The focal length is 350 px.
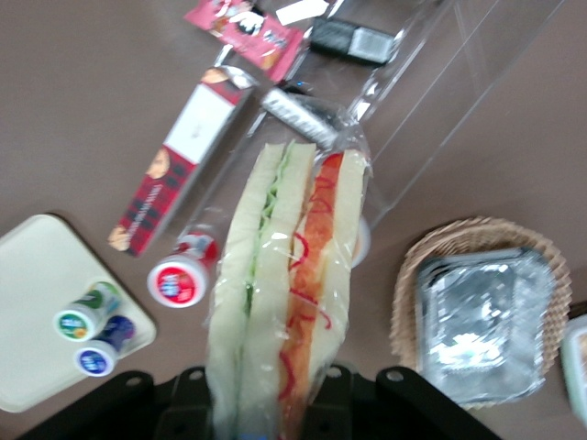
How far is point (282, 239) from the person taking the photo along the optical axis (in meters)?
0.133

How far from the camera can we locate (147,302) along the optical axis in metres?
0.574

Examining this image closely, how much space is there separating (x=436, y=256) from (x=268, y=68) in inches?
12.74

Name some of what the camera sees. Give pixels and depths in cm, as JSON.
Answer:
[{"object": "sandwich", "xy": [289, 283], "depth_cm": 12.3}]

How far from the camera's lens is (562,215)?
49.1 cm

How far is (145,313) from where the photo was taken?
58.1 cm

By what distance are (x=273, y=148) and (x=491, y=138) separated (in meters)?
0.400

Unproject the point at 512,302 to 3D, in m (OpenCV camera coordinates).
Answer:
(0.295, 0.113, 0.481)

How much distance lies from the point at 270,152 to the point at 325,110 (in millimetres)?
198

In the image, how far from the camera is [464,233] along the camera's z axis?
47.2cm

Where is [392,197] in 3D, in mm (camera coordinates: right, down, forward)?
(132, -32, 494)

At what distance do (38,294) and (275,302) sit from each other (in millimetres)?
626

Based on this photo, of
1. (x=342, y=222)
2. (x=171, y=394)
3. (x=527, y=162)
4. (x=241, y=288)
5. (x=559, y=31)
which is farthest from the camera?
(x=527, y=162)

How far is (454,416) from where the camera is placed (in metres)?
0.087

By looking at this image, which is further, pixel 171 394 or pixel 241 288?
pixel 241 288

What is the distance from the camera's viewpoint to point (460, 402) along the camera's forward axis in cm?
52.3

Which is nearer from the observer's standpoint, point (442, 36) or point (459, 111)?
point (442, 36)

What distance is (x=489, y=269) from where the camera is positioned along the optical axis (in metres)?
0.463
